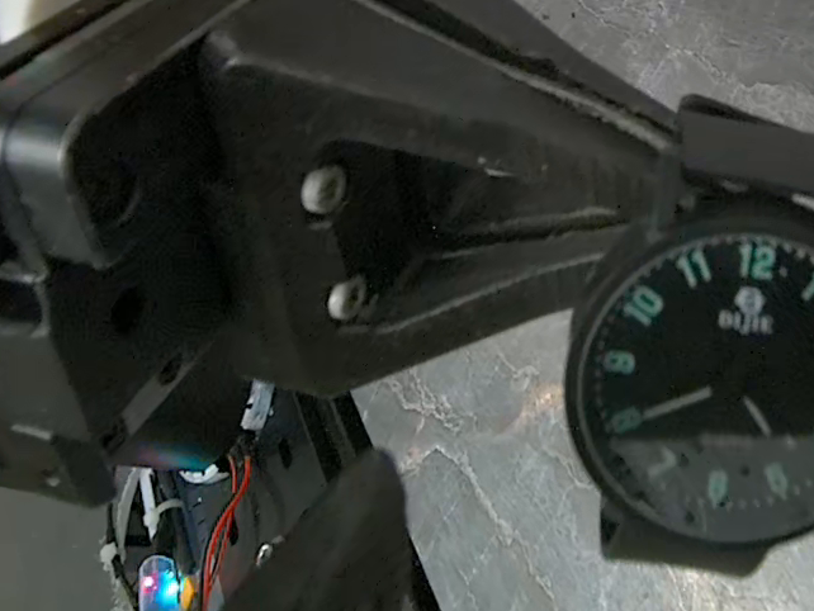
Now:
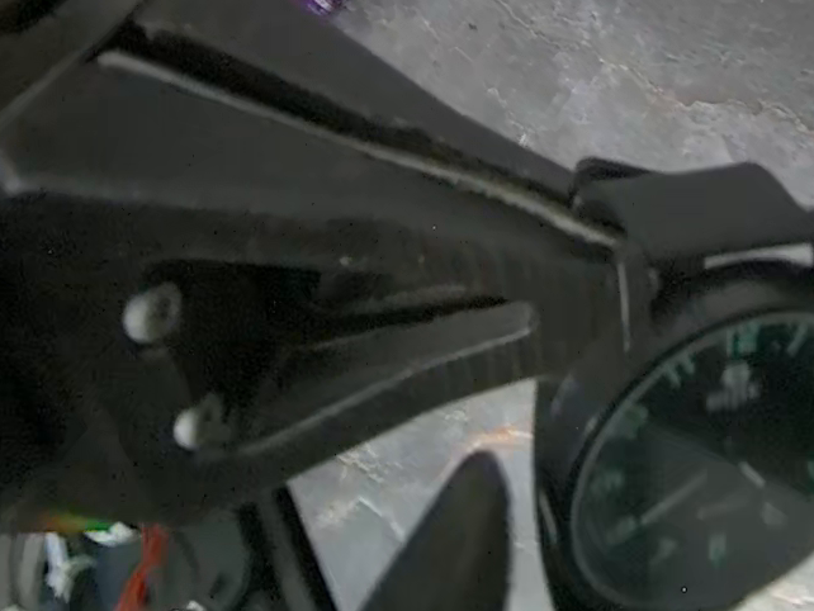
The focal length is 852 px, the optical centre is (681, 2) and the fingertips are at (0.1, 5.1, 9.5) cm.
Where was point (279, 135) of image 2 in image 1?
[437, 49]
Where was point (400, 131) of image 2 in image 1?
[533, 60]
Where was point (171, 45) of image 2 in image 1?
out of view
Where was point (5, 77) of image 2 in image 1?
out of view
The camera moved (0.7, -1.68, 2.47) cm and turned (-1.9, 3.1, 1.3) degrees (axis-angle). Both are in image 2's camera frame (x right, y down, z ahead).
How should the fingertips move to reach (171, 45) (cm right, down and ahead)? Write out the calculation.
Match in image 1: out of view, so can't triangulate
Depth ≈ 11.9 cm
Right of the camera = (x - centre x) × depth / focal length = (171 - 681) × 11.9 / 852 = -7.1 cm
Down from the camera = (y - centre y) × depth / focal length = (45 - 2) × 11.9 / 852 = 0.6 cm
Offset = (right, down, depth) - fingertips = (-7.1, 0.6, 11.9) - (0.1, 5.1, 9.5) = (-7.2, -4.5, 2.4) cm
Between the fingers? no
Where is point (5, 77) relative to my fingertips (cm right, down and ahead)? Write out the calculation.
Match in image 1: out of view, so can't triangulate
Depth ≈ 10.8 cm
Right of the camera = (x - centre x) × depth / focal length = (5 - 681) × 10.8 / 852 = -8.6 cm
Down from the camera = (y - centre y) × depth / focal length = (77 - 2) × 10.8 / 852 = 1.0 cm
Offset = (right, down, depth) - fingertips = (-8.6, 1.0, 10.8) - (0.1, 5.1, 9.5) = (-8.7, -4.1, 1.3) cm
Between the fingers? no
